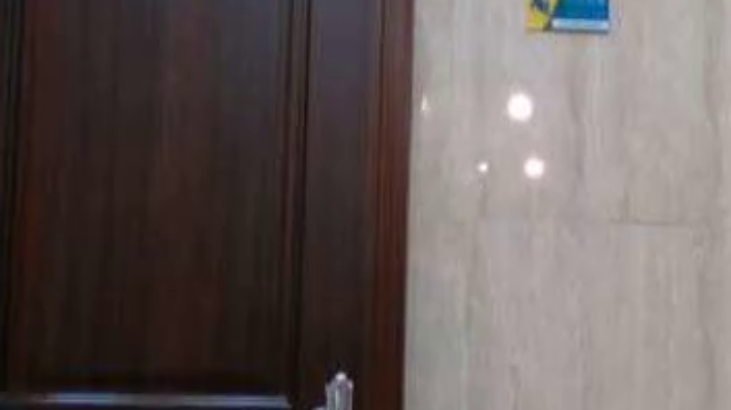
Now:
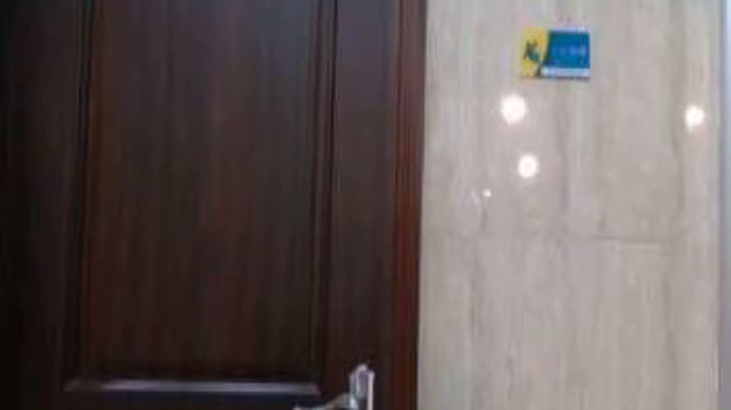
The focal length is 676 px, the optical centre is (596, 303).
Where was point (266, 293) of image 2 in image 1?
[228, 289]
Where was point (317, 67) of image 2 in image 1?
[289, 25]
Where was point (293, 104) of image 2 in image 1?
[260, 68]
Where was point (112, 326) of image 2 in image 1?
[47, 328]
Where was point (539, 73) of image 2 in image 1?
[549, 26]
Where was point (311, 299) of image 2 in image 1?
[281, 296]
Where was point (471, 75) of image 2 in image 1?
[468, 29]
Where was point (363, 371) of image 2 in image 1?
[342, 381]
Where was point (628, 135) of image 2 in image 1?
[655, 99]
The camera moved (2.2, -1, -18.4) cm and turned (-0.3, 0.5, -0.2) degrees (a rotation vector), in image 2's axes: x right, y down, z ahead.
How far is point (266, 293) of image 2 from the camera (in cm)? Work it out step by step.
Match in image 1: (228, 289)
Lens distortion: small
With the camera's turn undone = (228, 289) rotated by (0.3, -0.5, 0.2) degrees = (220, 284)
Parallax in x = 220 - 266 = -46 px
Pixels from centre = 220 - 596 = -376 px
Depth = (focal length * move right - pixels from centre * move ahead) / parallax = (676 * 2.2 - (-376) * (-18.4)) / (-46) = (1487.2 - 6918.4) / (-46) = -5431.2 / (-46) = 118.1 cm
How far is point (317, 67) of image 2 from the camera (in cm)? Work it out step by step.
Match in image 1: (289, 25)
Lens distortion: small, but non-square pixels can throw off triangulation
Depth by eye ≈ 122.0 cm
